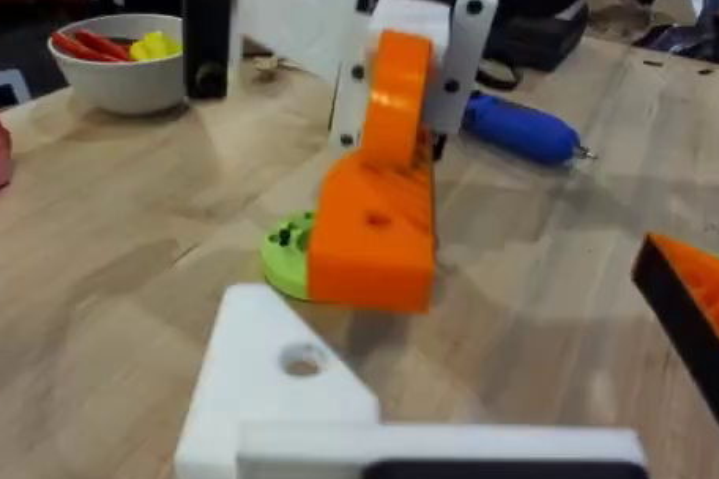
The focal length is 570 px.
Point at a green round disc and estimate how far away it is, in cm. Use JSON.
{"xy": [286, 241], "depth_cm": 41.9}
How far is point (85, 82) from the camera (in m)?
0.555
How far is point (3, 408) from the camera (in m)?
0.320
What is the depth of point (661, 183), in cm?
55.9
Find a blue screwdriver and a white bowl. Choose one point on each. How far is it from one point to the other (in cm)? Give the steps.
Blue screwdriver: pixel (524, 129), depth ≈ 56.0 cm
White bowl: pixel (134, 89), depth ≈ 55.8 cm
Gap in the image plane ≈ 38.1 cm
Depth gap = 56.0 - 55.8 = 0.2 cm
Total distance = √(gap in the image plane² + depth gap²) = √(38.1² + 0.2²) = 38.1 cm
